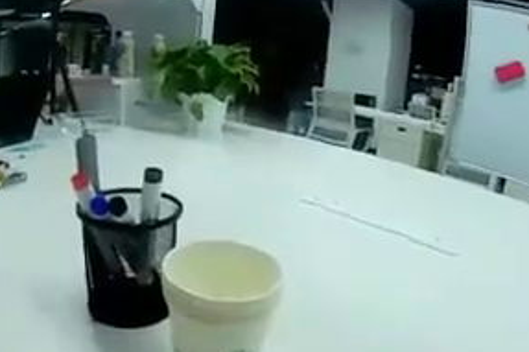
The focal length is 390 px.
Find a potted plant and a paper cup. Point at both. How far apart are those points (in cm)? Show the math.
Potted plant: at (205, 74), depth ≈ 108.8 cm
Paper cup: at (222, 286), depth ≈ 24.2 cm
Offset in the image plane ≈ 45.8 cm
Depth offset = 108.8 - 24.2 = 84.6 cm
Total distance = sqrt(offset in the image plane^2 + depth offset^2) = sqrt(45.8^2 + 84.6^2) = 96.2 cm
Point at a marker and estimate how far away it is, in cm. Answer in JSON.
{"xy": [152, 187], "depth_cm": 27.4}
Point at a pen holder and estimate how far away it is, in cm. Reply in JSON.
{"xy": [126, 251], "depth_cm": 28.5}
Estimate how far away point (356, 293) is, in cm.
39.6
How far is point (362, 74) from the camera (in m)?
5.49
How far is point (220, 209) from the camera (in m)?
0.61
